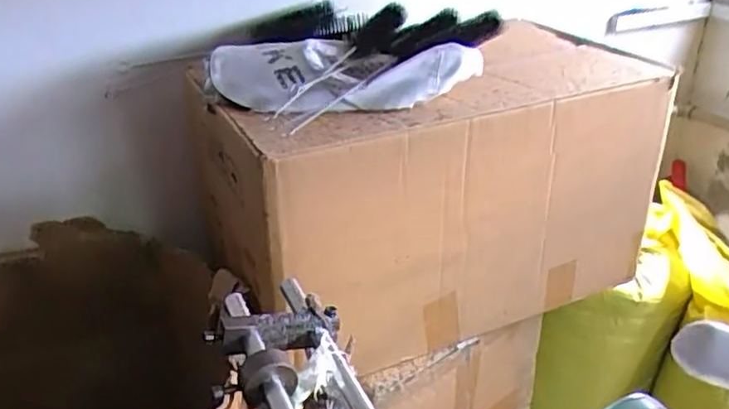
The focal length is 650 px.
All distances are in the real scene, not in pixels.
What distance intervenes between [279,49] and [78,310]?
0.50 metres

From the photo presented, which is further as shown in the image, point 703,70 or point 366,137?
point 703,70

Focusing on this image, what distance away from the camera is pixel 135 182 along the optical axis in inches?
35.18

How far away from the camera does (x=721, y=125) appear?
4.162 feet

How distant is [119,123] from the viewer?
0.85 metres

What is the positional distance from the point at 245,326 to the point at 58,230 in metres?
0.54

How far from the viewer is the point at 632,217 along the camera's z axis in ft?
2.88

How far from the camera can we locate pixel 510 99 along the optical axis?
72.3 cm

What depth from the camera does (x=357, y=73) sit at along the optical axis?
73.3cm

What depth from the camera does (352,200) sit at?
2.112ft

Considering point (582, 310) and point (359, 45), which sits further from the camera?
point (582, 310)

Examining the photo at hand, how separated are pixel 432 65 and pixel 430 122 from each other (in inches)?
3.24

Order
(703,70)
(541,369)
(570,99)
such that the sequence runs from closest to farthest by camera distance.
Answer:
(570,99)
(541,369)
(703,70)

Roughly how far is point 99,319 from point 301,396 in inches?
23.13

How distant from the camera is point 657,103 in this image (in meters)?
0.80

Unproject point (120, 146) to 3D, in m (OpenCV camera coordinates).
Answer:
(-0.324, -0.078, 0.868)

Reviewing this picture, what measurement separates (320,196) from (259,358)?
22.0 centimetres

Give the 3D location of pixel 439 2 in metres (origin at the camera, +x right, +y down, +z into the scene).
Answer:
(0.110, -0.295, 0.950)

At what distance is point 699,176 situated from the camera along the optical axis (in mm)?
1337

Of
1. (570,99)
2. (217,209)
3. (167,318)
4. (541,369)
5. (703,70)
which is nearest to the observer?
(570,99)

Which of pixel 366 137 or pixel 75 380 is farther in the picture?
pixel 75 380

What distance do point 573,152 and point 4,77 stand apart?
70.9 cm

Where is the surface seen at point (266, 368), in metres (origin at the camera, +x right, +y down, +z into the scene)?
(-0.066, 0.110, 0.438)
